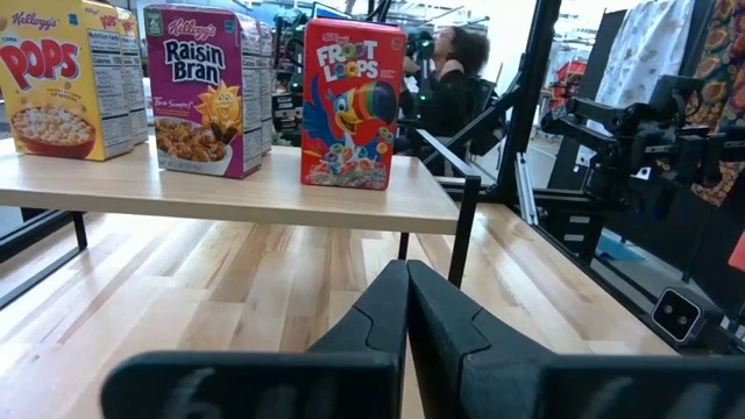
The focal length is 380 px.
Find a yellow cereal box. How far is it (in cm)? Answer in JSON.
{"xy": [61, 47], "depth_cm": 28.3}
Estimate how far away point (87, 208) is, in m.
0.248
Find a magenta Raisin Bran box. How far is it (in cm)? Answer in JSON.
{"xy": [207, 137], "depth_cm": 28.8}
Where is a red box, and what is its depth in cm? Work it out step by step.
Location: (353, 48)
Opposite edges: (304, 99), (397, 109)
Span in pixels = √((397 − 304)² + (109 − 99)²) = 94 px
Actual span ≈ 7.1 cm
Distance = focal length × actual span / span in pixels = 380 × 7.1 / 94 = 28.7 cm
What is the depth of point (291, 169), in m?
0.361
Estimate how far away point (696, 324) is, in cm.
38.6
